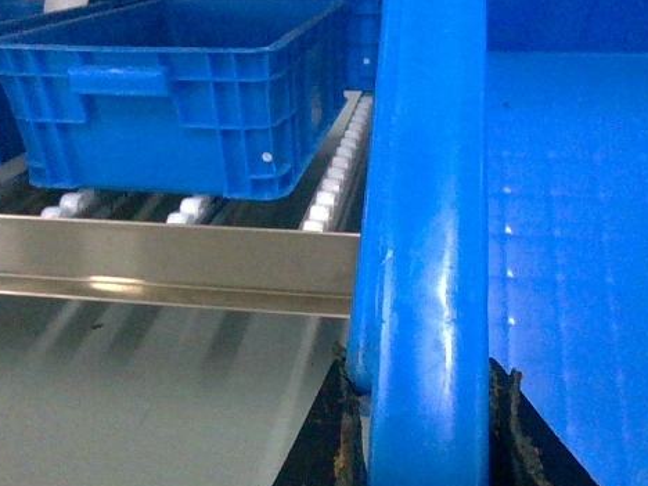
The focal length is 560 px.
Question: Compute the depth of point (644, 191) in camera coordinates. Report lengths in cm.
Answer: Approx. 24.8cm.

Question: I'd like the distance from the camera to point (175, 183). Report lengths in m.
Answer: Approx. 0.656m.

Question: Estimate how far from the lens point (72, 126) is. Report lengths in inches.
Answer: Approx. 25.0in.

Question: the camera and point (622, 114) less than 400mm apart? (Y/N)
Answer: Y.

